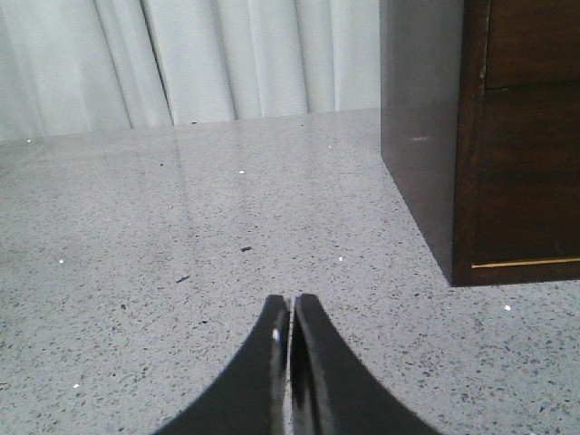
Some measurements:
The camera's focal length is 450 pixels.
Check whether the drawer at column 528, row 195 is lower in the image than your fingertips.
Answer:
No.
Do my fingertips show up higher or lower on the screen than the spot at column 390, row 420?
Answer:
Higher.
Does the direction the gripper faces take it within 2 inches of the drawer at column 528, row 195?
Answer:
No.
